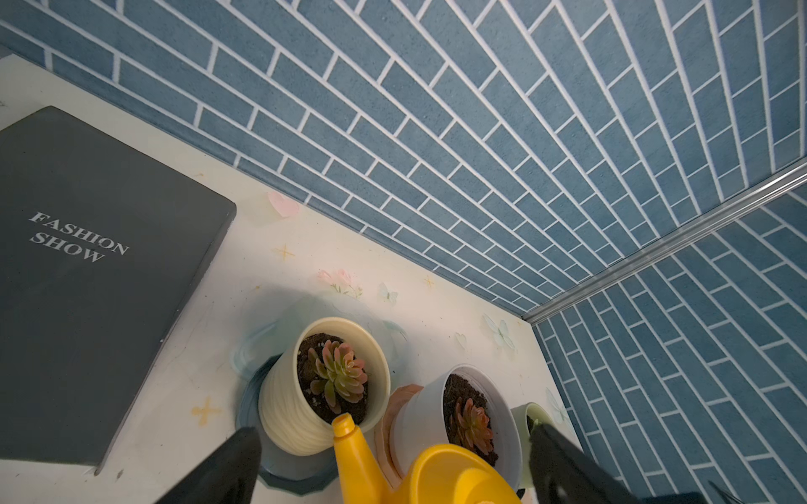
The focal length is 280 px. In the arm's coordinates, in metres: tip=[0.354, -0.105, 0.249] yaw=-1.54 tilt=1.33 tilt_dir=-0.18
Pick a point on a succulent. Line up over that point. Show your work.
Succulent: pixel (338, 376)
Where the gripper would land: below the image
Offset right in the image ≈ 0.055 m
Offset up in the image ≈ 0.087 m
Image right, in the arm's axes = (cos(yaw), sin(yaw)) = (cos(-1.54), sin(-1.54)) = (0.031, -1.000)
Image up, in the arm's axes = (-sin(yaw), cos(yaw)) = (1.000, 0.031)
Move = offset right × image right + offset up × image up = 0.055 × (0.031, -1.000) + 0.087 × (1.000, 0.031) = (0.089, -0.052) m
New position = tip + move = (0.354, -0.105) + (0.089, -0.052) = (0.443, -0.157) m
Distance to move = √(0.089² + (-0.052)²) = 0.103 m
Lined up to begin with (within 0.02 m)? 0.103 ≥ 0.02, so no
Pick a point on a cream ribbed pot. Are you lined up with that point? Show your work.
Cream ribbed pot: pixel (287, 410)
Where the gripper would land: below the image
Offset right in the image ≈ 0.021 m
Offset up in the image ≈ 0.056 m
Image right, in the arm's axes = (cos(yaw), sin(yaw)) = (cos(-1.54), sin(-1.54)) = (0.031, -1.000)
Image up, in the arm's axes = (-sin(yaw), cos(yaw)) = (1.000, 0.031)
Move = offset right × image right + offset up × image up = 0.021 × (0.031, -1.000) + 0.056 × (1.000, 0.031) = (0.057, -0.019) m
New position = tip + move = (0.354, -0.105) + (0.057, -0.019) = (0.411, -0.124) m
Distance to move = √(0.057² + (-0.019)²) = 0.060 m
Lined up (within 0.02 m)? 0.060 ≥ 0.02, so no
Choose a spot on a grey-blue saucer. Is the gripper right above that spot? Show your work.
Grey-blue saucer: pixel (280, 473)
Where the gripper would land: below the image
Offset right in the image ≈ 0.054 m
Offset up in the image ≈ 0.029 m
Image right, in the arm's axes = (cos(yaw), sin(yaw)) = (cos(-1.54), sin(-1.54)) = (0.031, -1.000)
Image up, in the arm's axes = (-sin(yaw), cos(yaw)) = (1.000, 0.031)
Move = offset right × image right + offset up × image up = 0.054 × (0.031, -1.000) + 0.029 × (1.000, 0.031) = (0.031, -0.053) m
New position = tip + move = (0.354, -0.105) + (0.031, -0.053) = (0.385, -0.158) m
Distance to move = √(0.031² + (-0.053)²) = 0.061 m
Lined up (within 0.02 m)? 0.061 ≥ 0.02, so no
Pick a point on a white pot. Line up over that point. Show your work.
White pot: pixel (419, 427)
Where the gripper would land: below the image
Offset right in the image ≈ 0.163 m
Offset up in the image ≈ 0.068 m
Image right, in the arm's axes = (cos(yaw), sin(yaw)) = (cos(-1.54), sin(-1.54)) = (0.031, -1.000)
Image up, in the arm's axes = (-sin(yaw), cos(yaw)) = (1.000, 0.031)
Move = offset right × image right + offset up × image up = 0.163 × (0.031, -1.000) + 0.068 × (1.000, 0.031) = (0.073, -0.161) m
New position = tip + move = (0.354, -0.105) + (0.073, -0.161) = (0.427, -0.266) m
Distance to move = √(0.073² + (-0.161)²) = 0.177 m
Lined up to begin with (within 0.02 m)? 0.177 ≥ 0.02, so no
